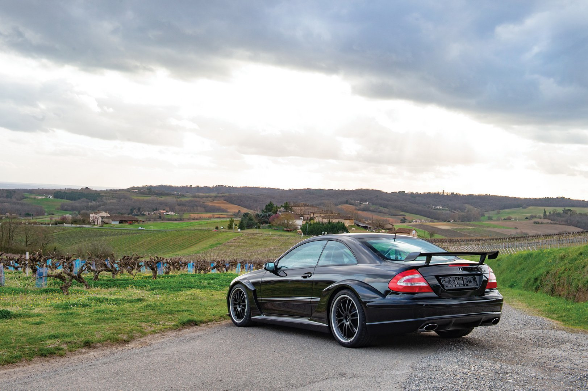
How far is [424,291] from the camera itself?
6445 mm

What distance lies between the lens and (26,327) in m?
7.93

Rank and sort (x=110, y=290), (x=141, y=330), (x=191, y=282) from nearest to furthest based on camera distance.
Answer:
1. (x=141, y=330)
2. (x=110, y=290)
3. (x=191, y=282)

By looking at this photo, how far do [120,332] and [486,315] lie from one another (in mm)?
5475

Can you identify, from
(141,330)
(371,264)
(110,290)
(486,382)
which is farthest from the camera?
(110,290)

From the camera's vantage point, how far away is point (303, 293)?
7.83 m

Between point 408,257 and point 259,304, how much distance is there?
122 inches

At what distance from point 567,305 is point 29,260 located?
19.9 meters

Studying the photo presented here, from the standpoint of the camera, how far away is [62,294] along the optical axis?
40.9 feet

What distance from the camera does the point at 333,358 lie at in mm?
6227

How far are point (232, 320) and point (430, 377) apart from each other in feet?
16.7

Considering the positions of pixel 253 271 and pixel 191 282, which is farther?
pixel 191 282

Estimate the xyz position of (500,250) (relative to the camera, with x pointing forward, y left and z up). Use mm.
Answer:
(44750, -18095, -4850)

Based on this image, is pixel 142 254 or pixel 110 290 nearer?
pixel 110 290

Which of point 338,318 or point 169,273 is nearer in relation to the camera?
point 338,318

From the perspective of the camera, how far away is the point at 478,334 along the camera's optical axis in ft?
26.4

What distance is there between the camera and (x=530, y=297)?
49.0 ft

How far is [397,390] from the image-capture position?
188 inches

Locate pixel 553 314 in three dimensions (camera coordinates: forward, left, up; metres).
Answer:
(11.09, -5.64, -2.60)

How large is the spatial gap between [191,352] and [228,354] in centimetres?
55

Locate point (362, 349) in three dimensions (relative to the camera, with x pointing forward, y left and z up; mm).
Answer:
(6660, -899, -2019)

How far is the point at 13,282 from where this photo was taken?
651 inches

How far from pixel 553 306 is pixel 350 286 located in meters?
7.81
